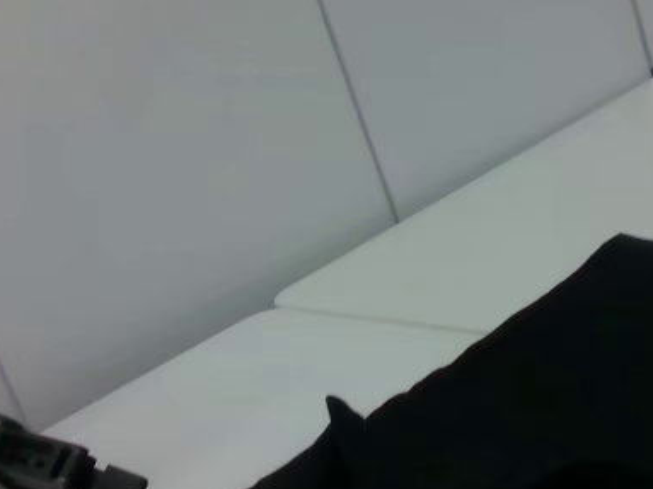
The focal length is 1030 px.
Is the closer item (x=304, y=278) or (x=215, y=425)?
(x=215, y=425)

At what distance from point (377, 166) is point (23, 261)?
355mm

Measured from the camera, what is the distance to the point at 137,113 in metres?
0.886

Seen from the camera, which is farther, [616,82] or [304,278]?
[616,82]

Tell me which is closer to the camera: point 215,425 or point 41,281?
point 215,425

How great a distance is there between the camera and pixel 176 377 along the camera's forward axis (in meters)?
0.812

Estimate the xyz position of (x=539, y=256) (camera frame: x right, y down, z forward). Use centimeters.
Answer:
(16.0, 0.9, 77.6)

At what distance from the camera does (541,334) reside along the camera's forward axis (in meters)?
0.633

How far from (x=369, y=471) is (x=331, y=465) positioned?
26mm

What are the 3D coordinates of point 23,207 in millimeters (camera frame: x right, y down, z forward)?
(-248, -31, 846)

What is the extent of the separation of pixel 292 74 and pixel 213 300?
223 millimetres

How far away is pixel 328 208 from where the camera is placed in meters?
0.989

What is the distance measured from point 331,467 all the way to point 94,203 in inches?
16.50

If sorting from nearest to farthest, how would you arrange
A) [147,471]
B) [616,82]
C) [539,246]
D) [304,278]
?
[147,471] → [539,246] → [304,278] → [616,82]

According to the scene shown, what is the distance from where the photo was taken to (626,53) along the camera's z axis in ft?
3.875

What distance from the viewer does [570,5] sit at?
1131mm

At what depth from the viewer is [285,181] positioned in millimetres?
964

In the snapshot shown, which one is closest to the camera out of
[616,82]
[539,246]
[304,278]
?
[539,246]

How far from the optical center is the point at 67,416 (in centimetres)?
87.4

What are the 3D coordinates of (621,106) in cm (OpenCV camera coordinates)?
(32.8, -15.4, 114.9)

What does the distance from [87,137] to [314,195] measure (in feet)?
0.737

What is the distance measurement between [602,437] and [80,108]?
537 millimetres

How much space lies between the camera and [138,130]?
888mm
